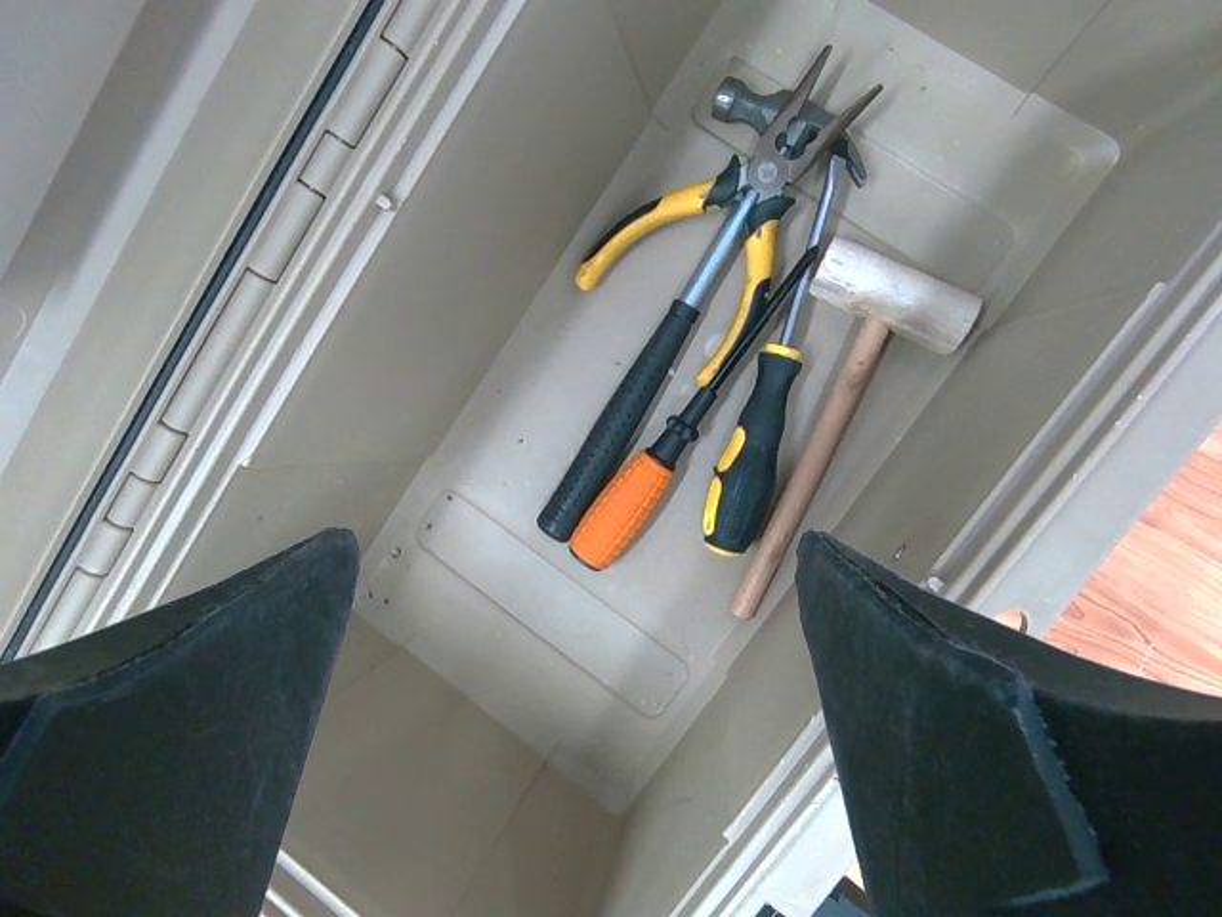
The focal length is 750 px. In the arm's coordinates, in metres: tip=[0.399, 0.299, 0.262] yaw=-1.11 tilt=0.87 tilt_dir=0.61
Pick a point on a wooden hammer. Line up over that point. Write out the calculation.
Wooden hammer: pixel (902, 300)
Where the gripper would land: (676, 489)
Gap right in the image ≈ 0.104 m
Gap up in the image ≈ 0.087 m
Image right, in the arm's axes = (cos(yaw), sin(yaw)) = (cos(-1.11), sin(-1.11)) = (0.445, -0.896)
Image up, in the arm's axes = (-sin(yaw), cos(yaw)) = (0.896, 0.445)
Move = gap right × image right + gap up × image up = 0.104 × (0.445, -0.896) + 0.087 × (0.896, 0.445) = (0.124, -0.054) m
New position = tip + move = (0.399, 0.299) + (0.124, -0.054) = (0.523, 0.245) m
Distance to move = √(0.124² + (-0.054)²) = 0.135 m
Already lined up (within 0.02 m)? 0.135 ≥ 0.02, so no
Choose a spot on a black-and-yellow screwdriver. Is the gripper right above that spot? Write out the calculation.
Black-and-yellow screwdriver: pixel (736, 507)
Where the gripper would land: (676, 489)
Gap right in the image ≈ 0.030 m
Gap up in the image ≈ -0.006 m
Image right, in the arm's axes = (cos(yaw), sin(yaw)) = (cos(-1.11), sin(-1.11)) = (0.445, -0.896)
Image up, in the arm's axes = (-sin(yaw), cos(yaw)) = (0.896, 0.445)
Move = gap right × image right + gap up × image up = 0.030 × (0.445, -0.896) + (-0.006) × (0.896, 0.445) = (0.008, -0.030) m
New position = tip + move = (0.399, 0.299) + (0.008, -0.030) = (0.407, 0.269) m
Distance to move = √(0.008² + (-0.030)²) = 0.031 m
Lined up (within 0.02 m)? 0.031 ≥ 0.02, so no
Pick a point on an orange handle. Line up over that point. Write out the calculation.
Orange handle: pixel (631, 501)
Where the gripper would land: (676, 489)
Gap right in the image ≈ -0.020 m
Gap up in the image ≈ -0.005 m
Image right, in the arm's axes = (cos(yaw), sin(yaw)) = (cos(-1.11), sin(-1.11)) = (0.445, -0.896)
Image up, in the arm's axes = (-sin(yaw), cos(yaw)) = (0.896, 0.445)
Move = gap right × image right + gap up × image up = -0.020 × (0.445, -0.896) + (-0.005) × (0.896, 0.445) = (-0.013, 0.016) m
New position = tip + move = (0.399, 0.299) + (-0.013, 0.016) = (0.386, 0.315) m
Distance to move = √((-0.013)² + 0.016²) = 0.021 m
Already lined up (within 0.02 m)? 0.021 ≥ 0.02, so no
